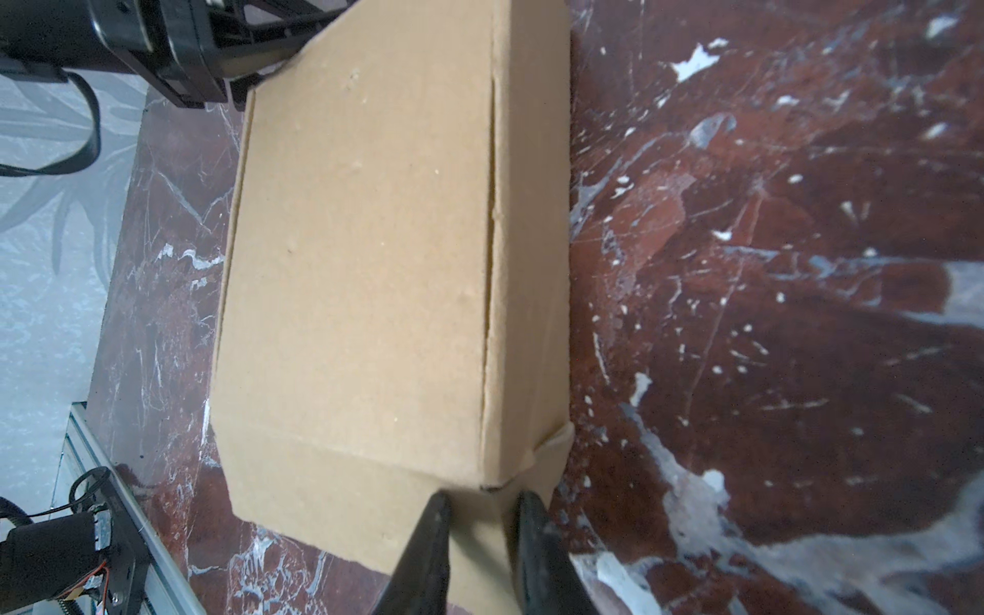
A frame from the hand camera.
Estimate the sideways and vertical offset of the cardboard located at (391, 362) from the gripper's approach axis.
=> left: 2.4 cm, then up: 2.9 cm
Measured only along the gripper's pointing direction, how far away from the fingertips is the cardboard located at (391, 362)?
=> about 2.3 cm
